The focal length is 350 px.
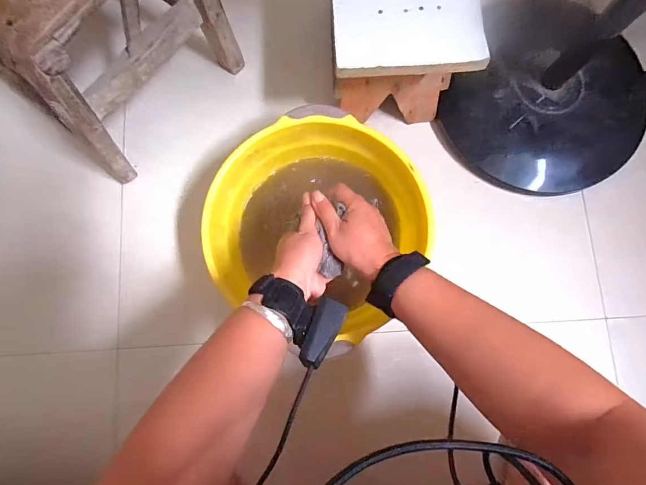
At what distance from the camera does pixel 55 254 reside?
0.90m

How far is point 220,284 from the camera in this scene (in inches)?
18.86

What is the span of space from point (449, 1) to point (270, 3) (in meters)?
0.39

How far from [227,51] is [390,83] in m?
0.28

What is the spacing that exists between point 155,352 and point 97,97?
42.3cm

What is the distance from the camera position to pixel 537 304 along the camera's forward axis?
60.4cm

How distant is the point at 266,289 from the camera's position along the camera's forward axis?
350 millimetres

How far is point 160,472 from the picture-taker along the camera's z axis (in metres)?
0.23

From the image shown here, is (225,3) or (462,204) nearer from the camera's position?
(462,204)

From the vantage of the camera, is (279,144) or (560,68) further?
(560,68)

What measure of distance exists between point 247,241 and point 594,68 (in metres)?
0.64

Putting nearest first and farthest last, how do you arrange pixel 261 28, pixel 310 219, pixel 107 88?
pixel 310 219 < pixel 107 88 < pixel 261 28

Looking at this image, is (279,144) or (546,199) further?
(546,199)

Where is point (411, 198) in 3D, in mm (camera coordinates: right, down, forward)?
(126, -62, 507)

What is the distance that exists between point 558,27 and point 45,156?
1.09m

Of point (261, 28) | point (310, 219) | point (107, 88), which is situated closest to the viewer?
point (310, 219)

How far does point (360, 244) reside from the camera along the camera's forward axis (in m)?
0.39

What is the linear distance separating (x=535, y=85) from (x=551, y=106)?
0.151ft

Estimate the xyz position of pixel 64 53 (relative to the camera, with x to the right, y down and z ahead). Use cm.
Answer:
(-28.9, -21.1, 39.6)

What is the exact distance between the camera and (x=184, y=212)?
60.4 centimetres

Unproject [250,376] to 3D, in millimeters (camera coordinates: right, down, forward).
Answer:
(-62, 113, 299)

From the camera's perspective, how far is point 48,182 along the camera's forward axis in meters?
0.86

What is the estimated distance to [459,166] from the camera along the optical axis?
0.62 meters
